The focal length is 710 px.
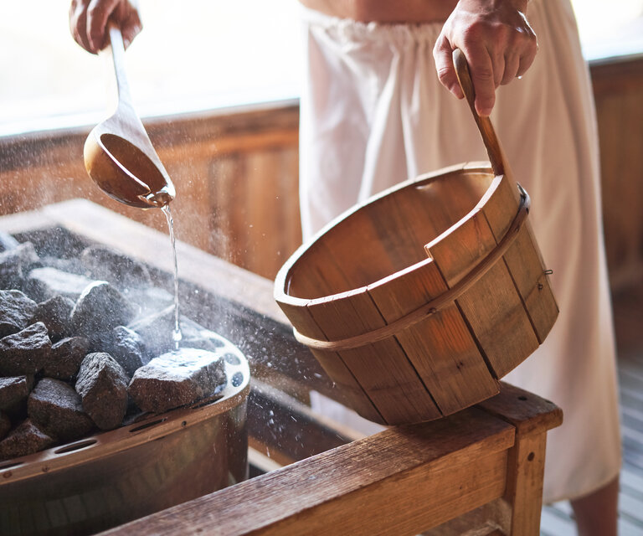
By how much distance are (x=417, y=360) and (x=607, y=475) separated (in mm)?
833

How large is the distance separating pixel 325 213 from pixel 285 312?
25.2 inches

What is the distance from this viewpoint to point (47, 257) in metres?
1.07

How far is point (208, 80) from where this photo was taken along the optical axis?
2336 mm

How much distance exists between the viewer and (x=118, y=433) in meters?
0.73

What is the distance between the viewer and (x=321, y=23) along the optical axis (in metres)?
1.30

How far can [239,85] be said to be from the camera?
2404 mm

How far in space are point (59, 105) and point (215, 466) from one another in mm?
1550

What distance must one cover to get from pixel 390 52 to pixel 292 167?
1102 millimetres

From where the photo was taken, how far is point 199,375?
793mm

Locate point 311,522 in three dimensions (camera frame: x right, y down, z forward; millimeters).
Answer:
(-9, 238, 668)

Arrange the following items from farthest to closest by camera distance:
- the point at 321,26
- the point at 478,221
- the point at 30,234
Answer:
1. the point at 321,26
2. the point at 30,234
3. the point at 478,221

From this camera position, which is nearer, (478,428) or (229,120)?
(478,428)

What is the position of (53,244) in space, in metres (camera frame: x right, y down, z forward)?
(-0.41, -0.04, 1.08)

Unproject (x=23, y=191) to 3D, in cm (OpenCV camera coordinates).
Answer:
(-46, -12, 109)

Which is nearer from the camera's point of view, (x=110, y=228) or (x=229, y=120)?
(x=110, y=228)

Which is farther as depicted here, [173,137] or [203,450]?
[173,137]

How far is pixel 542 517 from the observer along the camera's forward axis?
173cm

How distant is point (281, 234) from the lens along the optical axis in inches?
80.1

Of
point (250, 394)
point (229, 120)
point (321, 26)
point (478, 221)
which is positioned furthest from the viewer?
point (229, 120)

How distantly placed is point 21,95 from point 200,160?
99 cm

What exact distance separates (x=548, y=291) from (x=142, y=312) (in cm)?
54

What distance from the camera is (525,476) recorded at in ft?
2.68
